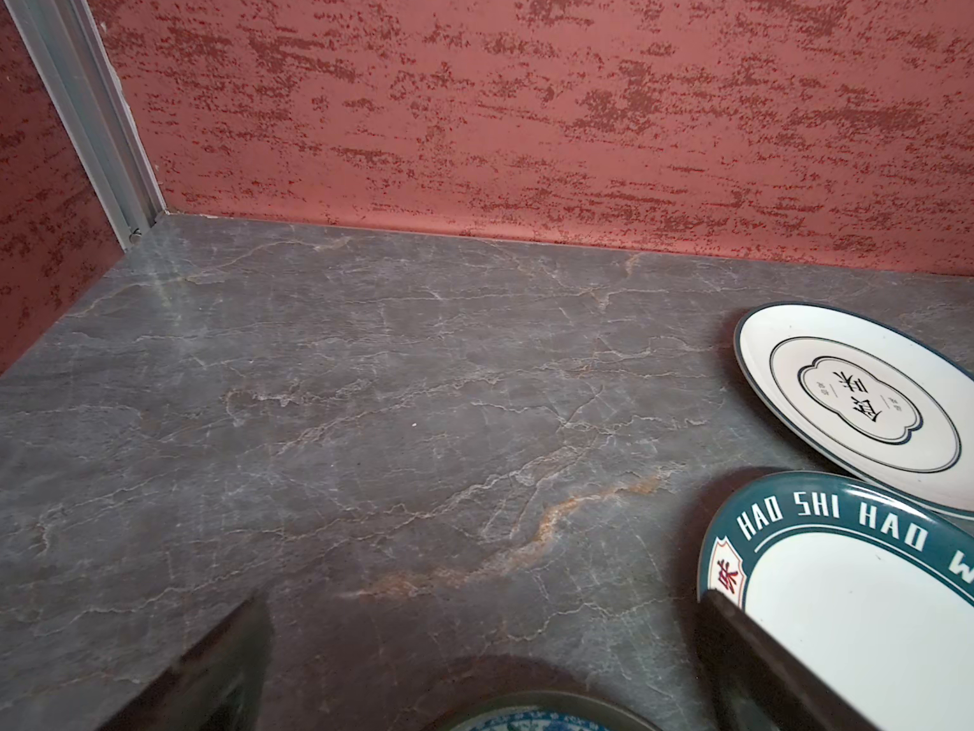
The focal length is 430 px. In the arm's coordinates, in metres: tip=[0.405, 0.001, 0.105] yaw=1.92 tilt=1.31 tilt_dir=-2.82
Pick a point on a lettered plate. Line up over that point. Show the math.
Lettered plate: at (936, 638)
Where the gripper would land: (456, 719)
Offset right in the picture: about 0.217 m
Offset up in the picture: about 0.032 m
Picture right, in the arm's axes = (cos(yaw), sin(yaw)) = (cos(1.92), sin(1.92)) = (-0.342, 0.940)
Picture up, in the arm's axes = (-sin(yaw), cos(yaw)) = (-0.940, -0.342)
Move = offset right * picture right + offset up * picture up = 0.217 * (-0.342, 0.940) + 0.032 * (-0.940, -0.342) = (-0.104, 0.193) m
Goal = tip + move = (0.405, 0.001) + (-0.104, 0.193) = (0.301, 0.194) m
Distance to move = sqrt((-0.104)^2 + 0.193^2) = 0.219 m
Lined up already (within 0.02 m)? 0.219 >= 0.02, so no
